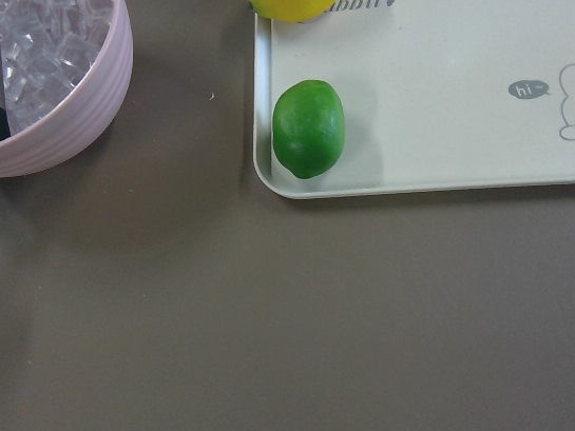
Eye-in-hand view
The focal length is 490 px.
Range to point (204,326)? Answer: 33.7 cm.
Say the depth of point (93,190). Answer: 38.1 cm.
hey which is further back, point (282,27) or point (10,389) Answer: Point (282,27).
Less than 80 cm from the camera: is that where point (419,23) is? Answer: Yep.
How far apart are point (93,190) and point (282,27) in real space, point to point? Answer: 20.2 cm.
